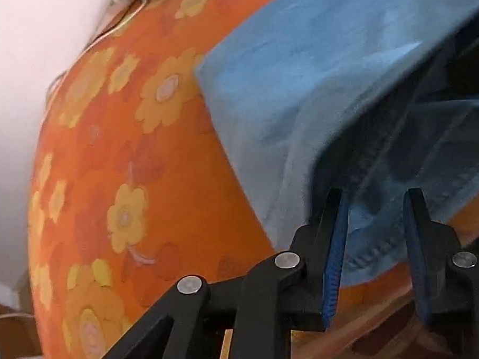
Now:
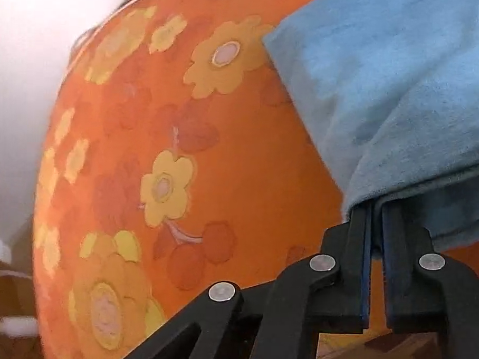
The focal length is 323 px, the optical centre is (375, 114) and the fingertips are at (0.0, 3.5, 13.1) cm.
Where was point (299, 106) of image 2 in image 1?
[219, 131]
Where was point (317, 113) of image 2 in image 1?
[230, 135]
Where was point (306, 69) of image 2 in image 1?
[221, 96]
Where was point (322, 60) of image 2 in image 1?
[234, 85]
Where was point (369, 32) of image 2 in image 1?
[278, 51]
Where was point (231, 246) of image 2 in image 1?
[178, 264]
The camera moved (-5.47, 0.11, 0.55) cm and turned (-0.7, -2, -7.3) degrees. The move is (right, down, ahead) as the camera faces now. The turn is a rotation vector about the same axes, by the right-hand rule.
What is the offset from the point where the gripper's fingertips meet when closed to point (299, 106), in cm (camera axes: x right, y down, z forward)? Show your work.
Same point in image 1: (219, 131)
Lens distortion: too large to triangulate
Depth by eye ≈ 20.9 cm
Right of the camera = (x - centre x) × depth / focal length = (299 - 375) × 20.9 / 323 = -4.9 cm
Down from the camera = (y - centre y) × depth / focal length = (106 - 114) × 20.9 / 323 = -0.5 cm
From the fingertips = (right, down, depth) - fingertips = (-4.9, -0.5, 20.9) - (0.0, 3.5, 13.1) = (-4.9, -4.0, 7.8) cm
Between the fingers? no
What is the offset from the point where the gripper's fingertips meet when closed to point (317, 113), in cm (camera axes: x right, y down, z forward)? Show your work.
Same point in image 1: (230, 135)
Lens distortion: too large to triangulate
Depth by eye ≈ 19.3 cm
Right of the camera = (x - centre x) × depth / focal length = (317 - 375) × 19.3 / 323 = -3.5 cm
Down from the camera = (y - centre y) × depth / focal length = (113 - 114) × 19.3 / 323 = -0.1 cm
From the fingertips = (right, down, depth) - fingertips = (-3.5, -0.1, 19.3) - (0.0, 3.5, 13.1) = (-3.5, -3.6, 6.2) cm
Between the fingers? no
